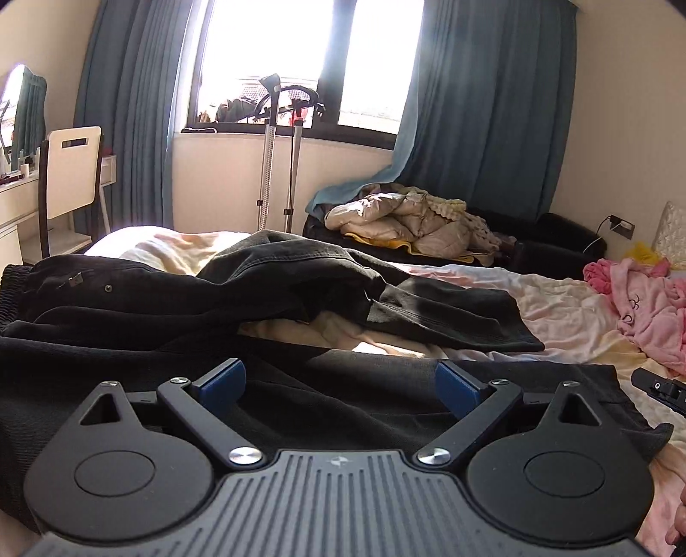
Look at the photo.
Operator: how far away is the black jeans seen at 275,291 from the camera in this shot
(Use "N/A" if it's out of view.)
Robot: about 37.4cm
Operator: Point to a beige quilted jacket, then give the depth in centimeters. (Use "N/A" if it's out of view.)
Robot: 407,223, 133.2cm
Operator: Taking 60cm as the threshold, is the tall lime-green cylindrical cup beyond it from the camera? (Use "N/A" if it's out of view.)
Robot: N/A
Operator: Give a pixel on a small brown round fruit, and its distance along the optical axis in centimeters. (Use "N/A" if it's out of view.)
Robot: N/A
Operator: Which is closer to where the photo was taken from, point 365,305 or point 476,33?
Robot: point 365,305
